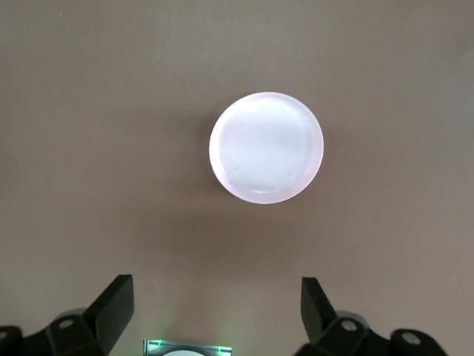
Prompt: need width of the pink plate seen at 266,146
In cm, please. Leave out the unit.
Response: 18.6

Prompt: Next, the distance between the pink plate seen at 266,146 and the table seen at 215,285. In cm, please. Leave out the unit.
Response: 29.8

Prompt: Can you tell how far the table seen at 215,285 is from the camera, in cm? Leave out the unit.
Response: 57.1

